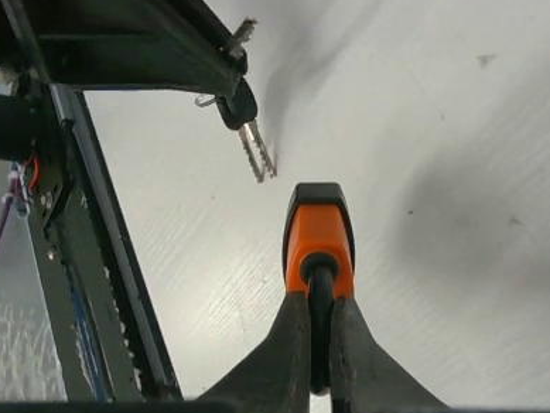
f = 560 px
I want the depth gap: how far behind pixel (537, 376) is pixel (226, 335)? Reply in plain English.
Just about 13.9 cm.
I want the depth gap: how far behind pixel (151, 109) is pixel (89, 187)? Reply in plain English.
Just about 8.9 cm.
I want the depth gap: how far behind pixel (132, 65) is pixel (3, 202)? Reply in plain English.
Just about 39.3 cm.
How far into the scene is pixel (422, 323), counting from the camera? Reply in plain English.
21.4 cm or so.
Find the distance between pixel (226, 335) and pixel (89, 187). Reply in plain English.
They're about 23.8 cm apart.
